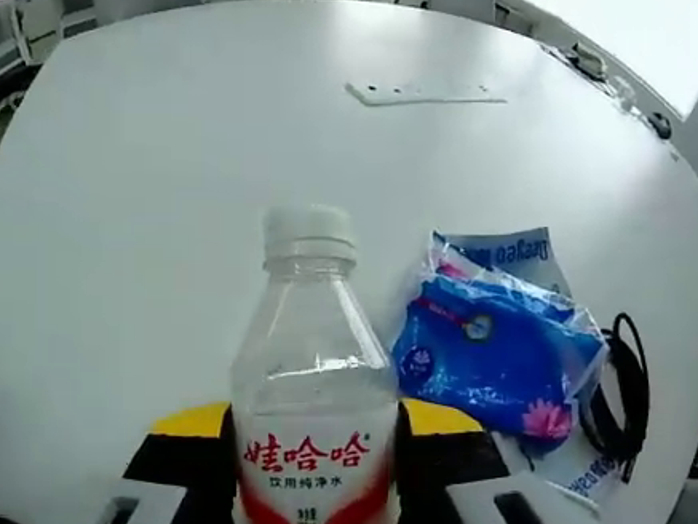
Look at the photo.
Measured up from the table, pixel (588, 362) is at 44 mm.
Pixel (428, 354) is 25 mm above the table.
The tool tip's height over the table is 47 mm.
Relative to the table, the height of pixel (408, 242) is 0 mm.
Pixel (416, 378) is 22 mm above the table.
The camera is 177 mm above the table.
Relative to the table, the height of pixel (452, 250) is 20 mm.
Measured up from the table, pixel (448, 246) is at 20 mm.
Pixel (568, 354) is 40 mm above the table.
